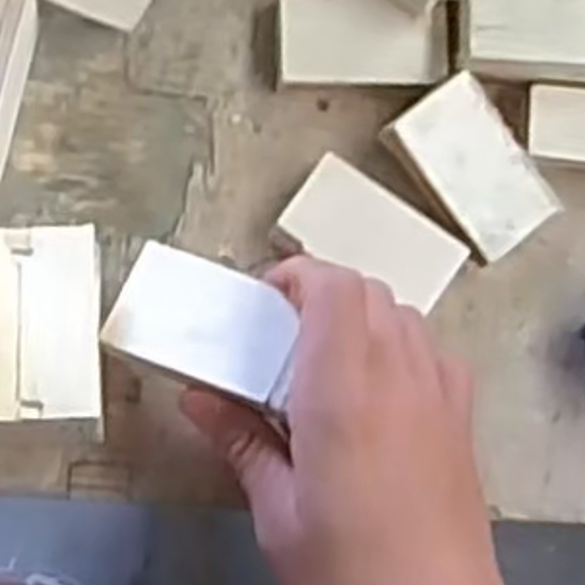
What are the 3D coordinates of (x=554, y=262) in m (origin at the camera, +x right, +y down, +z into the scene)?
(0.113, -0.012, 0.533)

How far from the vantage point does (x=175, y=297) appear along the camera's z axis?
456mm

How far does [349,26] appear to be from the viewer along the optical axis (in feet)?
1.722

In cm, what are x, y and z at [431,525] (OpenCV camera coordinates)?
(4.7, 7.9, 41.0)

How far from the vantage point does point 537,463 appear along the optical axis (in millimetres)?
505

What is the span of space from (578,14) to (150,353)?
232 millimetres

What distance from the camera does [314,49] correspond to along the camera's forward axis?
0.521m

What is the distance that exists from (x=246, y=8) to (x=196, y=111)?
0.167 feet

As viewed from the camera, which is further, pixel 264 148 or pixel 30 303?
pixel 264 148

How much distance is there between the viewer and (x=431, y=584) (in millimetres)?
401

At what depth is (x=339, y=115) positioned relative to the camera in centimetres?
53.3

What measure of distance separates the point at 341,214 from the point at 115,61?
119mm

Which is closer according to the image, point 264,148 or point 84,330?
point 84,330

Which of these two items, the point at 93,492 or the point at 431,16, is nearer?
the point at 93,492

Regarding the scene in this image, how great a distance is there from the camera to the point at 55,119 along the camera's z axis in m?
0.519

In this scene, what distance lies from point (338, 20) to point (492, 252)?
0.117 m

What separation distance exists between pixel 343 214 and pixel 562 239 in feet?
0.336

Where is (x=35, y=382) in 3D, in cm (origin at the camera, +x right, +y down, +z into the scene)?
(-9.1, 3.2, 42.9)

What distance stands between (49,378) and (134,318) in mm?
42

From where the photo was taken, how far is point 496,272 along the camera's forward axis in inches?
20.79

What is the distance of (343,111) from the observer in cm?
53.2
